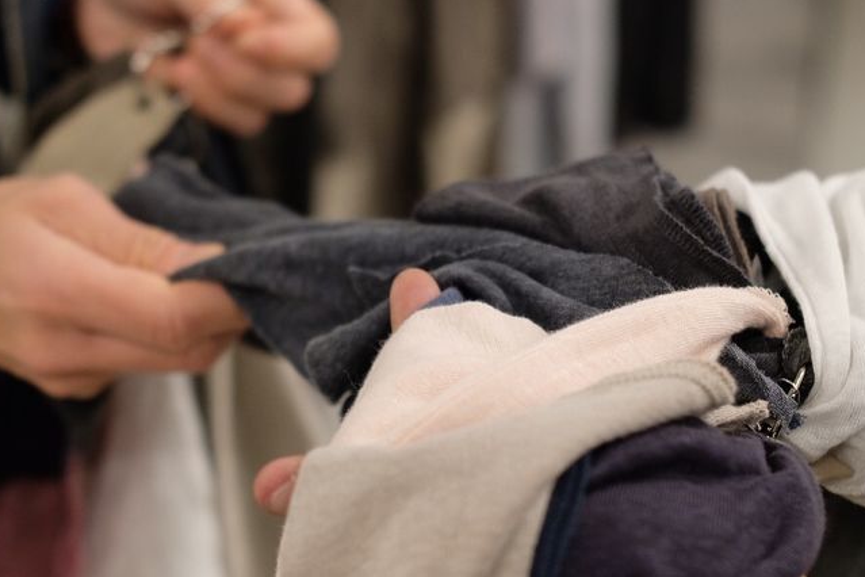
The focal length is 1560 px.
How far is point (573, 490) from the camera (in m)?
0.537
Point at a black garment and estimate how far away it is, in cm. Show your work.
Position in the image: (466, 252)
Endpoints: (118, 199), (742, 278)
Span in pixels = √((742 - 118)² + (278 - 199)²) = 629 px
True span ≈ 26.7 cm
Distance from the camera = focal length · true span / span in pixels = 1560 · 26.7 / 629 = 66.2 cm
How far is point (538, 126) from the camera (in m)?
1.627
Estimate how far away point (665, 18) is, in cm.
163.9
